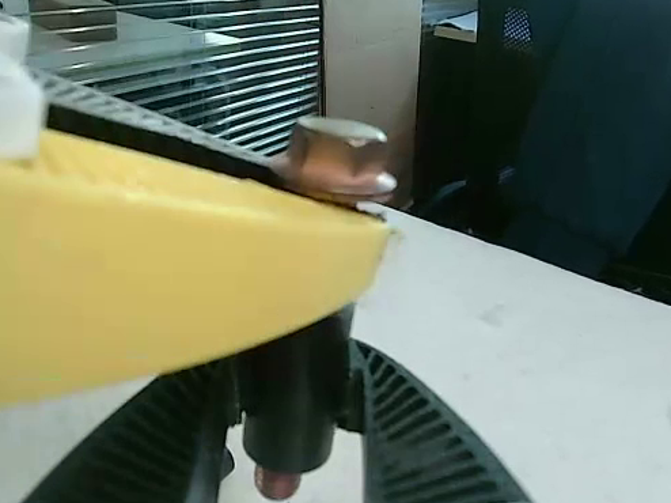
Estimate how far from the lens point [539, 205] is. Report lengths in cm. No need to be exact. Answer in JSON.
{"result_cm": 59}
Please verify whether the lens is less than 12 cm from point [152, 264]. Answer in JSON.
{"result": true}
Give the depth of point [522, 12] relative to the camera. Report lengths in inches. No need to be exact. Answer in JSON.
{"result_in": 23}
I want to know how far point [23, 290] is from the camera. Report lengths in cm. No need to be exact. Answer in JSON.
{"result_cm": 6}
